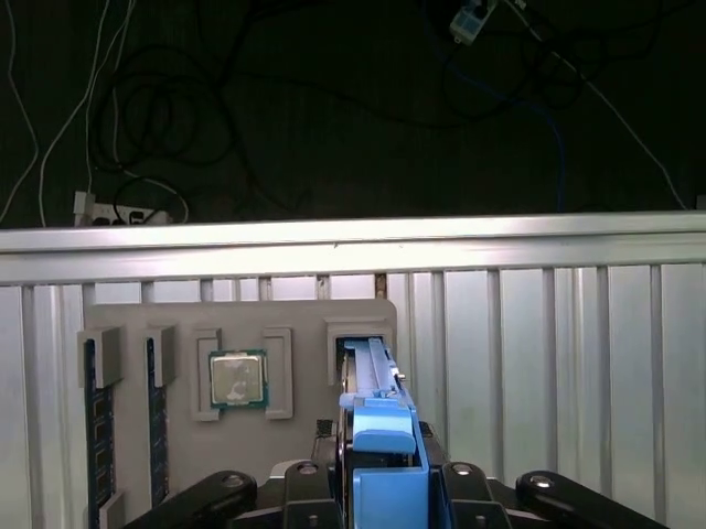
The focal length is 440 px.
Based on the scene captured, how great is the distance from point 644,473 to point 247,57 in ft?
3.806

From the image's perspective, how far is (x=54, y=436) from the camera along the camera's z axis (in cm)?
29.4

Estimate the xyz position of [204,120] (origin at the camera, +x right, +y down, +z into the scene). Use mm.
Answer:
(-380, -384, 1112)

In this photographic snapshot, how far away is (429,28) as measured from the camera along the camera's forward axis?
44.36 inches

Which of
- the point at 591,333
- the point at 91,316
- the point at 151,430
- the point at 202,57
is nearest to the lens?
the point at 151,430

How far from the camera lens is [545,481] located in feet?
0.343

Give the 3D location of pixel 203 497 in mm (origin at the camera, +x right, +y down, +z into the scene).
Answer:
(-33, 50, 95)

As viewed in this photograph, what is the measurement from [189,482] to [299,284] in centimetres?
15.1

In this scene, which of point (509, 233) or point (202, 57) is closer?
point (509, 233)

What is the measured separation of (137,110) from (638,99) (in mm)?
1325

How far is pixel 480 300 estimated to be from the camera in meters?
0.307

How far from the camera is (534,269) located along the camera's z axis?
1.012 feet

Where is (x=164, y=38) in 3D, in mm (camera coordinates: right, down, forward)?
(-482, -595, 1105)

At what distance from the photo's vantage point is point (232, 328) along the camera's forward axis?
0.941ft

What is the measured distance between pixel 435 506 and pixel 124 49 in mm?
1321

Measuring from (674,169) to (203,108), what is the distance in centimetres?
127.1

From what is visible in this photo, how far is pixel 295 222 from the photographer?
0.985 feet

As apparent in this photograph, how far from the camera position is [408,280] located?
0.305 meters

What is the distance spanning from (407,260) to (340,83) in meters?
0.948

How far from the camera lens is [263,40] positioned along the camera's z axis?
110.9 cm

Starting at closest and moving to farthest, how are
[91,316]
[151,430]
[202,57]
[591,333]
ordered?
1. [151,430]
2. [91,316]
3. [591,333]
4. [202,57]

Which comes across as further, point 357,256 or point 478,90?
point 478,90

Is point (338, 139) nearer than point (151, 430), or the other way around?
point (151, 430)
